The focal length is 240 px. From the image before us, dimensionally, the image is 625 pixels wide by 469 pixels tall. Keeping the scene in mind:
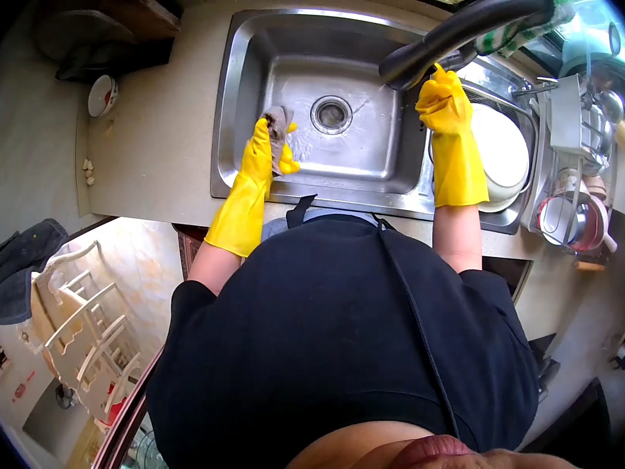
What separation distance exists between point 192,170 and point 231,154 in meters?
0.10

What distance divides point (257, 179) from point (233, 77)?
247mm

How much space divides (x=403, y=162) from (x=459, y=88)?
1.096ft

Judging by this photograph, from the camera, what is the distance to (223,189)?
471mm

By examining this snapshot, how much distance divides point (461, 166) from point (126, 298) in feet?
7.98

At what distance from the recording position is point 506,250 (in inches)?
19.81

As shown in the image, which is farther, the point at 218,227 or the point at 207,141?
the point at 207,141

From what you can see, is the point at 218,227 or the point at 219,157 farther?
the point at 219,157

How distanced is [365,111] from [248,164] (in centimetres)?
40.0

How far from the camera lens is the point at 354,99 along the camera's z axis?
58.4 centimetres

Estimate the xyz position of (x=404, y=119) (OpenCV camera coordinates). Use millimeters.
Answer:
(249, -312, 565)

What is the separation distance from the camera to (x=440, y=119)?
30.7cm

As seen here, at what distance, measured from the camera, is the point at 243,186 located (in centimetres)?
37.4

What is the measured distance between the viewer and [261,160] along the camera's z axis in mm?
374

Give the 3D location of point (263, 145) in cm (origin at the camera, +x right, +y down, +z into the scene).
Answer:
(-8.1, -14.7, 37.5)

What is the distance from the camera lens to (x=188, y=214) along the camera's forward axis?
50.1 cm

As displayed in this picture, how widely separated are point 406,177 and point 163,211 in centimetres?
64.1

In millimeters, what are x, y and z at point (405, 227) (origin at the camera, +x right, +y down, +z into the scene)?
(196, -15, 481)

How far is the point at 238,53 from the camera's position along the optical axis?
0.38 meters

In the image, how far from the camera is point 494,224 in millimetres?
472

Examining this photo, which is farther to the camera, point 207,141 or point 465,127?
point 207,141
